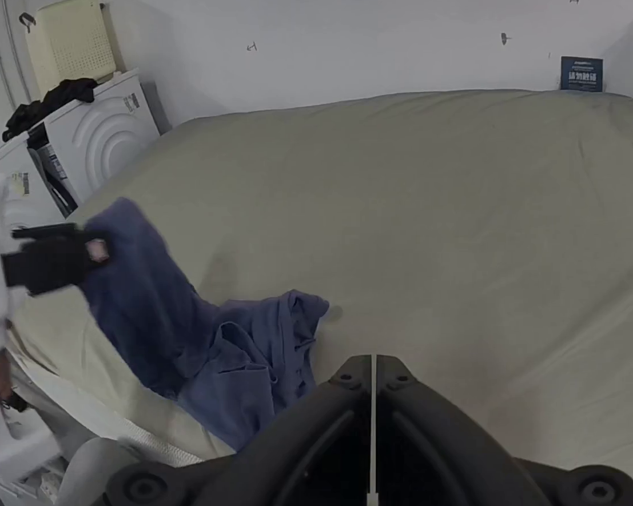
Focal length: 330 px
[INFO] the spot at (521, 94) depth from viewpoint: 81.5 cm
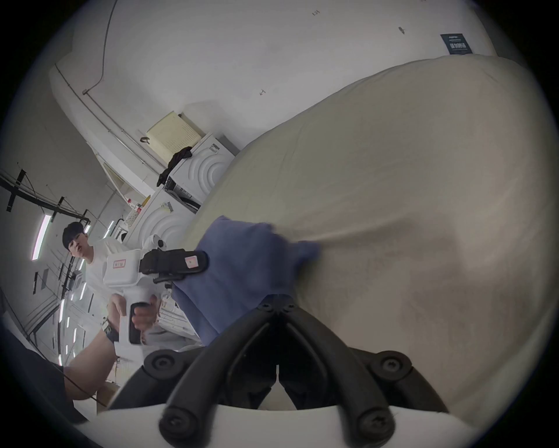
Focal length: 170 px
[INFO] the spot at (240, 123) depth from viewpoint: 121.9 cm
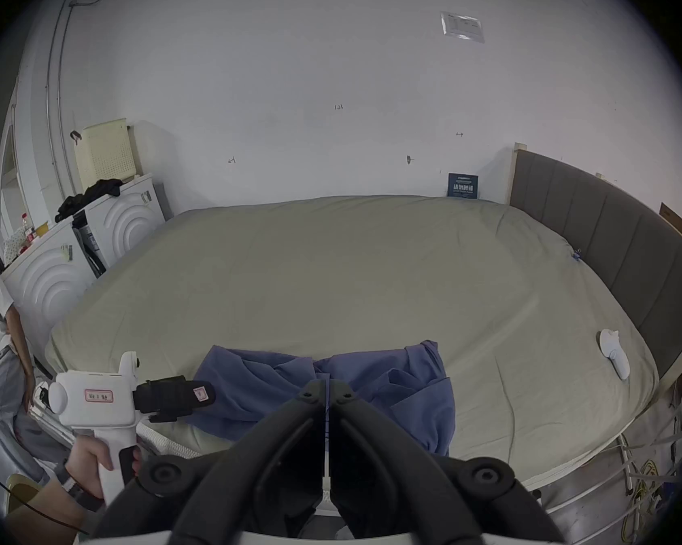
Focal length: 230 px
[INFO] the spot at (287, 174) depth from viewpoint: 117.8 cm
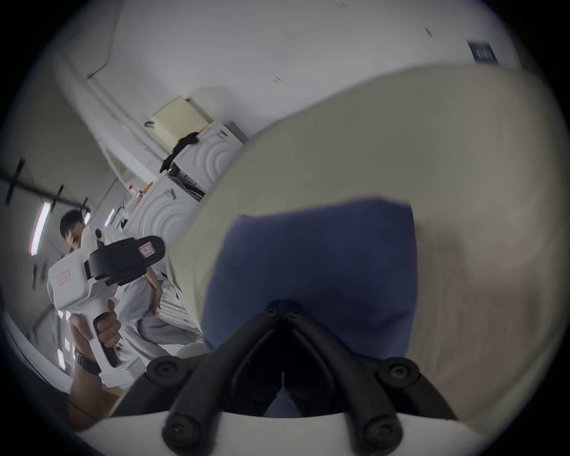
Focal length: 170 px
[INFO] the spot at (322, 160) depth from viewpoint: 29.6 cm
